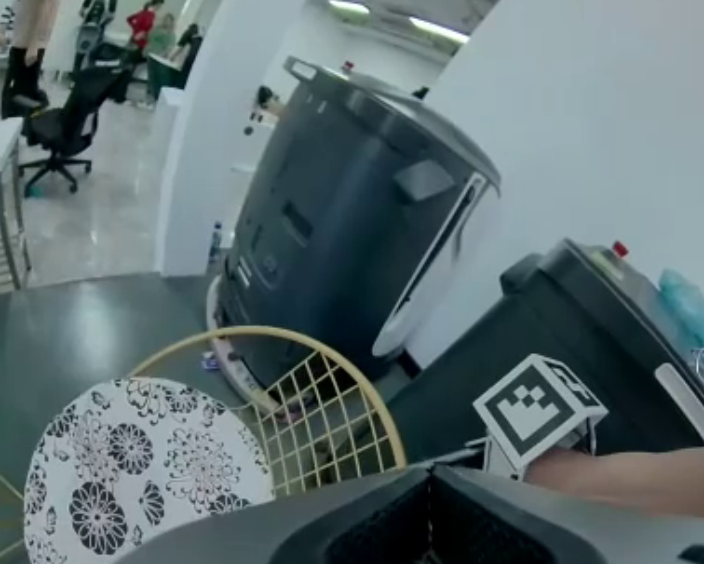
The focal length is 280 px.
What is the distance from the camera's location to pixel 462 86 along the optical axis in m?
1.179

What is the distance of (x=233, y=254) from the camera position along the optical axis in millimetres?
1033

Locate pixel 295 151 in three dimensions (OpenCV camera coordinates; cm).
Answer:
(-15.1, -32.8, 71.9)

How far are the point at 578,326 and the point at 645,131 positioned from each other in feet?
3.283

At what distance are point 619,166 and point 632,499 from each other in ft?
3.722

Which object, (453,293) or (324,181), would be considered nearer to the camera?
(324,181)

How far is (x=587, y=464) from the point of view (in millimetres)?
126

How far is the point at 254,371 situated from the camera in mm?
977

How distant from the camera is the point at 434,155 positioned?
585 millimetres

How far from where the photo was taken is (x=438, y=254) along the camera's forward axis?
34.11 inches

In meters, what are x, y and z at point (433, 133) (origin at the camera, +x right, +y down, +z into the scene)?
(0.155, -0.321, 0.559)

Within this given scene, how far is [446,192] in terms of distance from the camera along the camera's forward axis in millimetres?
684

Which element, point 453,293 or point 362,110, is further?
point 453,293

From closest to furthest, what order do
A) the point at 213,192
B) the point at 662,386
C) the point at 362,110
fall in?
the point at 662,386, the point at 362,110, the point at 213,192

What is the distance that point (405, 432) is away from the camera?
0.568m

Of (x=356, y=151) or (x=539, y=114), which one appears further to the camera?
(x=539, y=114)

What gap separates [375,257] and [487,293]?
1.991 ft

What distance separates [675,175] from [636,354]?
3.067 feet

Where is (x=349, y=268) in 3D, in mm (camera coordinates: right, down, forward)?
(-8, -33, 732)

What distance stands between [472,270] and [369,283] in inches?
22.17

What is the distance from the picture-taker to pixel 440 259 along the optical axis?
896 mm

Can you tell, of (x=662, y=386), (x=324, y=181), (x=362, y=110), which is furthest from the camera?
(x=324, y=181)

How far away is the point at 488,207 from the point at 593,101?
653 mm
